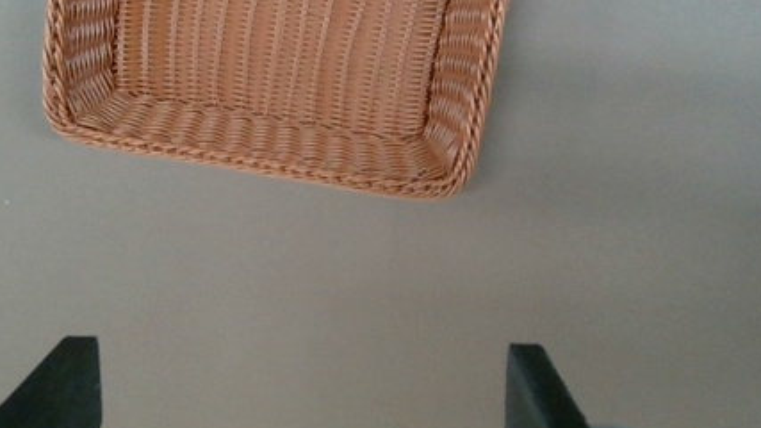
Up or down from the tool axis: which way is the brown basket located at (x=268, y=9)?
up
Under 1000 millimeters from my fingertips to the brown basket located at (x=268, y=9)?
yes
